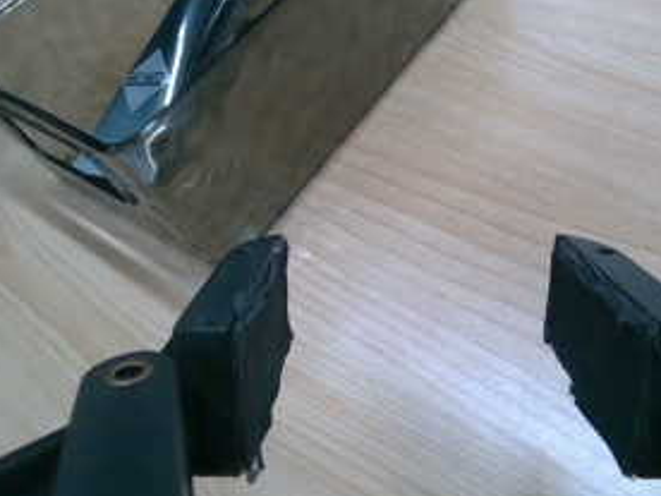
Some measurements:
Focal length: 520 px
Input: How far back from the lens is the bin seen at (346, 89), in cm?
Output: Roughly 23.5 cm
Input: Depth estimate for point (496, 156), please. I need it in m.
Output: Roughly 0.214 m
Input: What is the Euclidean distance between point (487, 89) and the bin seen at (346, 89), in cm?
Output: Roughly 6.6 cm
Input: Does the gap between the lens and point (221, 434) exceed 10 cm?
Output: No
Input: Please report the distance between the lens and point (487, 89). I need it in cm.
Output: Roughly 23.7 cm
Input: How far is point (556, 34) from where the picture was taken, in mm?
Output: Roughly 244 mm
